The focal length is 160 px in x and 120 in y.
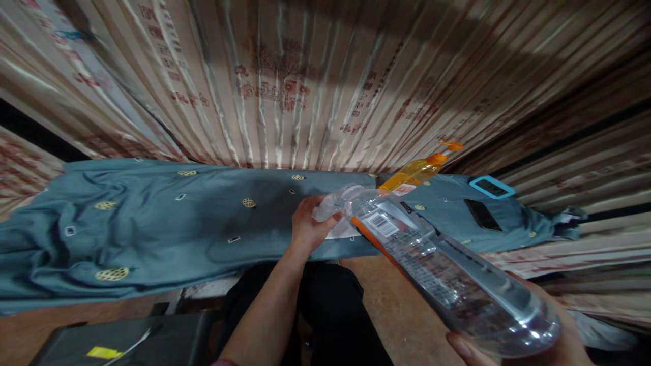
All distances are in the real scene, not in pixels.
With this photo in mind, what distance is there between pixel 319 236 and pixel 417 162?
0.389 metres

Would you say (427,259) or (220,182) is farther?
(220,182)

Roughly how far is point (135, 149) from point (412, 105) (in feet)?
4.114

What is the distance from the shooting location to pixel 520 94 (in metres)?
0.665

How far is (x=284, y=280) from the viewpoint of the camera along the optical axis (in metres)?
0.243

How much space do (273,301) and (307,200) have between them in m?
0.203

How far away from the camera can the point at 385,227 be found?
7.27 inches

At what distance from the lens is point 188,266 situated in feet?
1.020

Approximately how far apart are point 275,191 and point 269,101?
0.401 m

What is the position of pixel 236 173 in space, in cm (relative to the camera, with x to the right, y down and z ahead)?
(-25.1, -5.4, 48.5)

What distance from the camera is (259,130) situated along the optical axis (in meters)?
0.637

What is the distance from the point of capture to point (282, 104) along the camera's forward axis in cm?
55.5

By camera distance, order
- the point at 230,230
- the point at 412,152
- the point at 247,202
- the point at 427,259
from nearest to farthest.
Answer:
the point at 427,259, the point at 230,230, the point at 247,202, the point at 412,152

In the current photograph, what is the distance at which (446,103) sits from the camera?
0.674m

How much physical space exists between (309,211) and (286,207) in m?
0.181

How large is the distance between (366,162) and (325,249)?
0.628 metres

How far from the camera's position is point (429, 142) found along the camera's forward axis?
87.3 centimetres

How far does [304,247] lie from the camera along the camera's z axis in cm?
26.4

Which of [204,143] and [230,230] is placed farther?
[204,143]

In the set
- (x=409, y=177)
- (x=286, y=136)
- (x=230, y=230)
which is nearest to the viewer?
(x=230, y=230)

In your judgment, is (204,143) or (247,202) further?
(204,143)

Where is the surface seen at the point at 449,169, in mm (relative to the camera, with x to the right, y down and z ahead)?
(959, -168, 1206)

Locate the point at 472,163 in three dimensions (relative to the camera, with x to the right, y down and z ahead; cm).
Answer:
(97.1, -19.8, 103.9)
